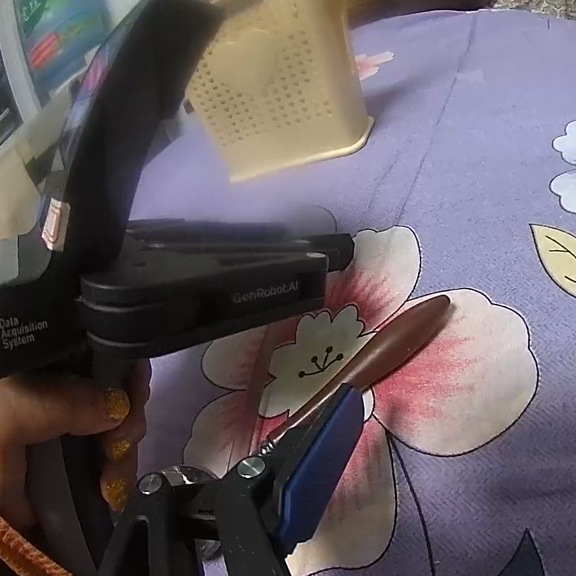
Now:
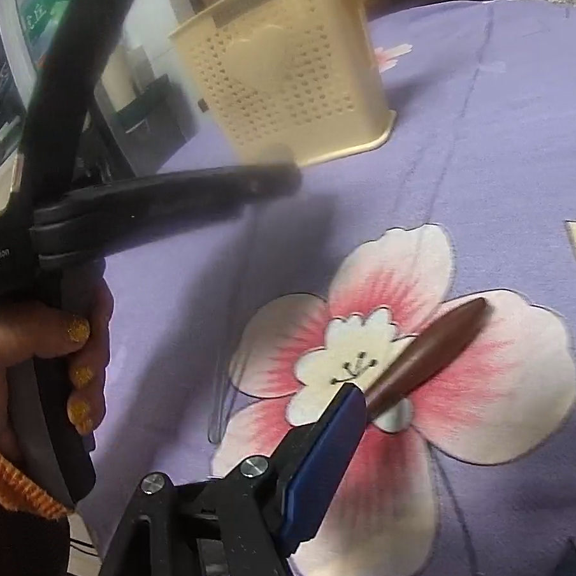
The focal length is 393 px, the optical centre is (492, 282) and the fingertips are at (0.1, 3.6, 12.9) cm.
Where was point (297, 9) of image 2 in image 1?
[283, 13]
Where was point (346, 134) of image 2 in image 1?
[324, 138]
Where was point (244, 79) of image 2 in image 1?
[229, 81]
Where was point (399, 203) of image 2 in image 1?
[372, 205]
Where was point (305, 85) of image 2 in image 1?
[286, 89]
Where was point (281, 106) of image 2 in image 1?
[264, 109]
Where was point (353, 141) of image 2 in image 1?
[330, 145]
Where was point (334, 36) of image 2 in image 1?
[315, 41]
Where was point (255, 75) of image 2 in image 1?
[239, 78]
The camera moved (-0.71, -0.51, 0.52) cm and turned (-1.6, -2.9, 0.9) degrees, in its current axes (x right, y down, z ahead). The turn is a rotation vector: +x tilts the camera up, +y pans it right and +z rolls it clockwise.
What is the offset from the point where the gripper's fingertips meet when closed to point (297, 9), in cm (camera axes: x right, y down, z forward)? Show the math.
Same point in image 1: (283, 13)
Lens distortion: too large to triangulate
Depth by eye ≈ 18.0 cm
Right of the camera ≈ -12.3 cm
Down from the camera ≈ -17.3 cm
Offset = (right, down, depth) − fingertips = (-12.3, -17.3, 18.0) − (0.1, 3.6, 12.9) = (-12.4, -20.9, 5.1) cm
Between the fingers? no
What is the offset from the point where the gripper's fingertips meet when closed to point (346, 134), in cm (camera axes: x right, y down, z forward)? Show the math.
Same point in image 1: (324, 138)
Lens distortion: too large to triangulate
Depth by eye ≈ 26.4 cm
Right of the camera ≈ -10.9 cm
Down from the camera ≈ -11.1 cm
Offset = (right, down, depth) − fingertips = (-10.9, -11.1, 26.4) − (0.1, 3.6, 12.9) = (-11.0, -14.7, 13.5) cm
Between the fingers? no
